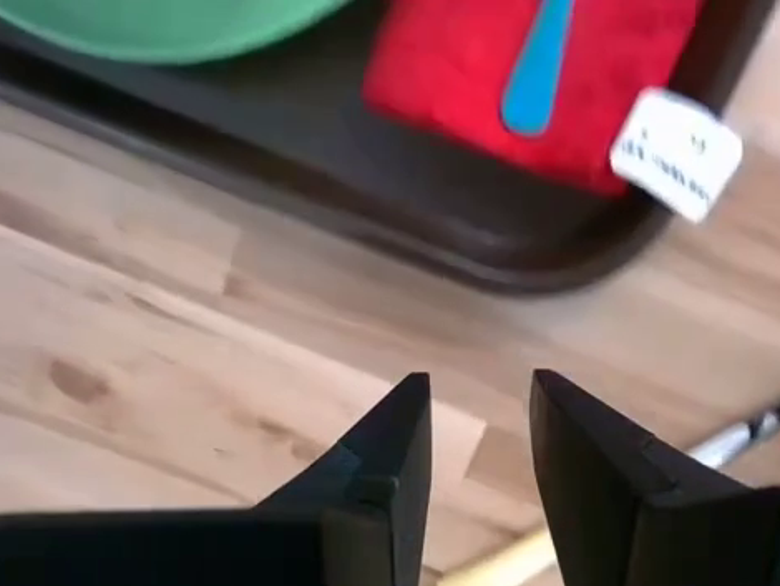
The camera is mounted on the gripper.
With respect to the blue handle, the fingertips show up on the left side of the frame.
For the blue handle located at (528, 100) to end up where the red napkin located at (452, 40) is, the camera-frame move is 0.031 m left, 0.024 m up and 0.001 m back.
